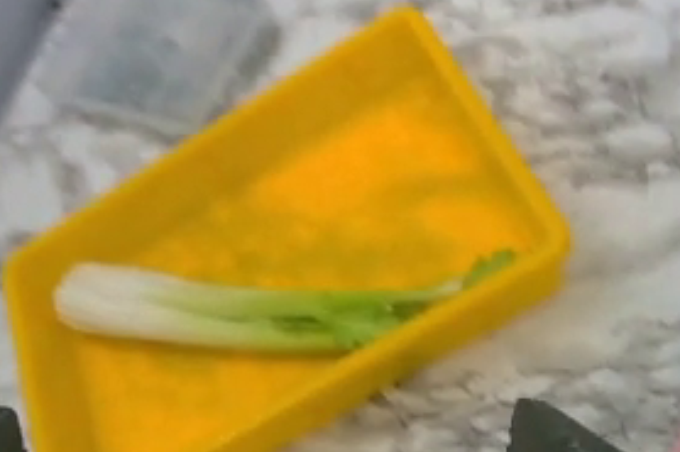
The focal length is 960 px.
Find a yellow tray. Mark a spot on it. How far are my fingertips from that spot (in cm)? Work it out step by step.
Where the fingertips would meet: pixel (263, 423), depth: about 14.9 cm
Yellow tray: pixel (370, 169), depth: about 70.9 cm
Forward = object depth - fingertip depth = 70.9 - 14.9 = 56.0 cm
Right of the fingertips: about 5.6 cm
Down from the fingertips: about -11.3 cm
Straight-line distance = sqrt(forward^2 + right^2 + down^2) = sqrt(56.0^2 + 5.6^2 + (-11.3)^2) = 57.4 cm
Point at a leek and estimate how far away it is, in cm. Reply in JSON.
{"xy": [108, 301], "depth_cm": 70.4}
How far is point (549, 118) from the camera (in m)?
0.66
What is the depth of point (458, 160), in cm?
67.8
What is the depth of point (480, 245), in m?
0.64
